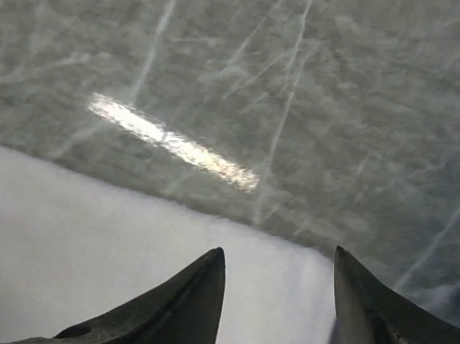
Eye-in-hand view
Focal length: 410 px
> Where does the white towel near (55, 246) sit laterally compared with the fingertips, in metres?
left: 0.167 metres
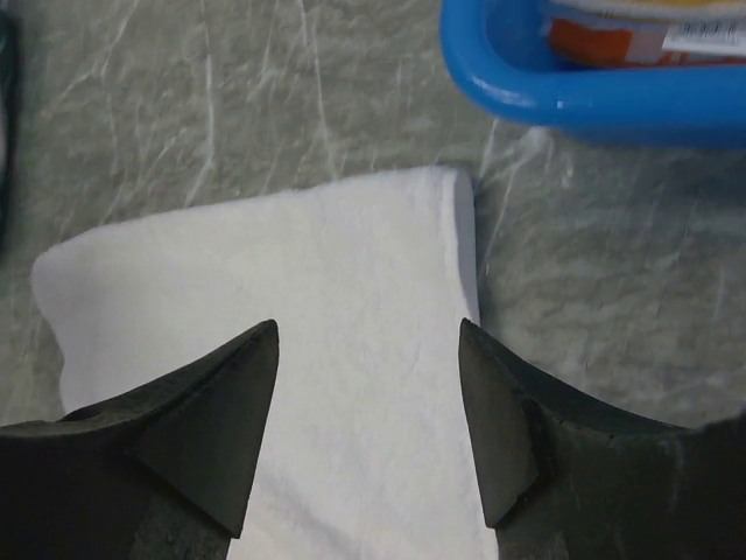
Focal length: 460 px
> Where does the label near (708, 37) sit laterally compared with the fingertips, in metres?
right: 0.154 metres
